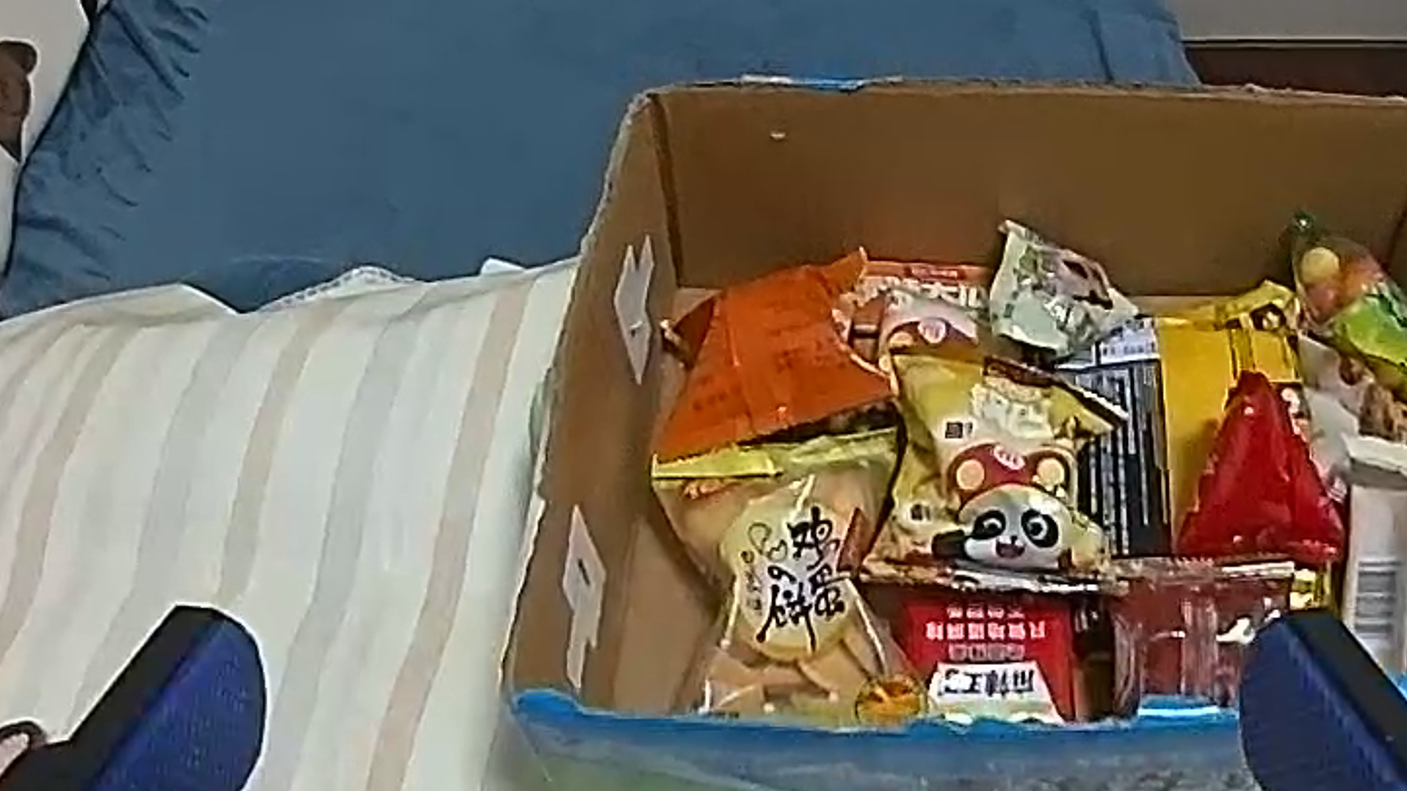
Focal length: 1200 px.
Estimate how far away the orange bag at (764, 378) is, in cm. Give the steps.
Actual size ≈ 6.0 cm
Edge pixels: (739, 280), (780, 439)
Size in pixels = √((780 - 739)² + (439 - 280)²) = 164 px
Depth = focal length · actual size / size in pixels = 1200 · 6.0 / 164 = 43.9 cm
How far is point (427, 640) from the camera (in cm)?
40.1
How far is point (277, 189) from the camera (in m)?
1.105
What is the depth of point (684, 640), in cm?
40.1
